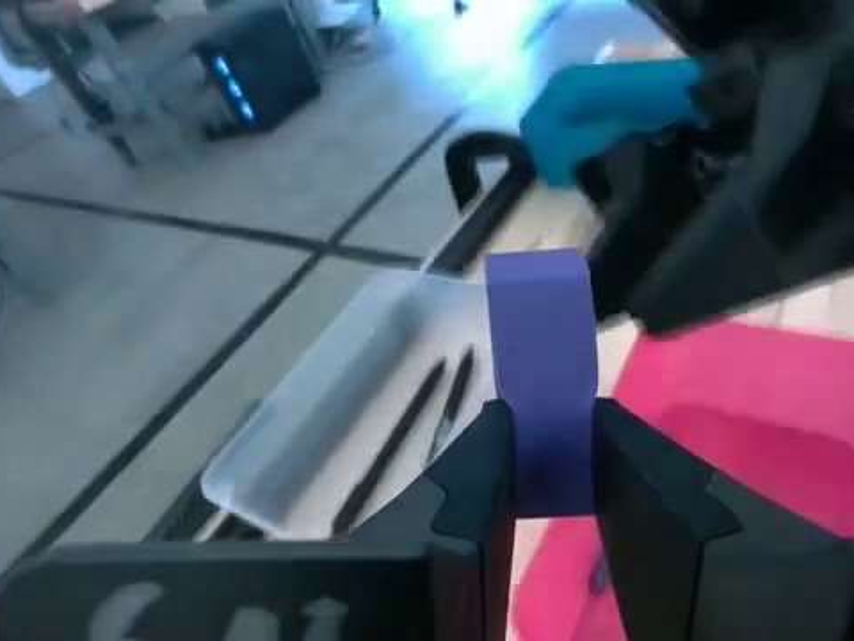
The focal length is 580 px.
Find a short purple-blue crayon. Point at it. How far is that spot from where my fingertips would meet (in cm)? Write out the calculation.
Where the fingertips would meet: pixel (550, 427), depth: about 11.0 cm
Short purple-blue crayon: pixel (541, 339), depth: about 10.6 cm
Forward = object depth - fingertip depth = 10.6 - 11.0 = -0.4 cm
Right of the fingertips: about -0.2 cm
Down from the fingertips: about -1.7 cm
Total distance = sqrt(forward^2 + right^2 + down^2) = sqrt((-0.4)^2 + (-0.2)^2 + (-1.7)^2) = 1.8 cm
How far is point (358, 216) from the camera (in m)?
2.26
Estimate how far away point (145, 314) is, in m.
2.15
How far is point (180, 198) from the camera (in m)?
2.81
